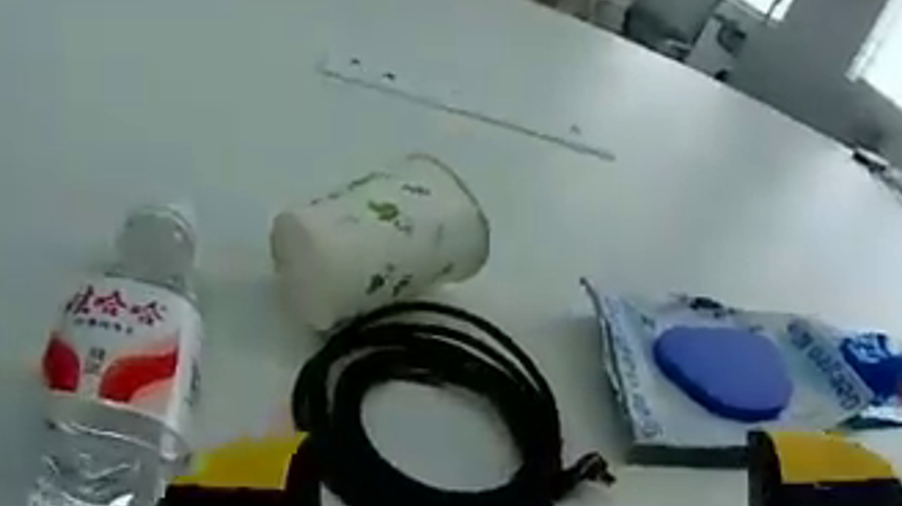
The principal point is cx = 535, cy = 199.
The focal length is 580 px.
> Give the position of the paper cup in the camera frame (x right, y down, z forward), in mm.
(-58, 21, 239)
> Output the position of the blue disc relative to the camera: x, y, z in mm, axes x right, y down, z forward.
(117, 112, 328)
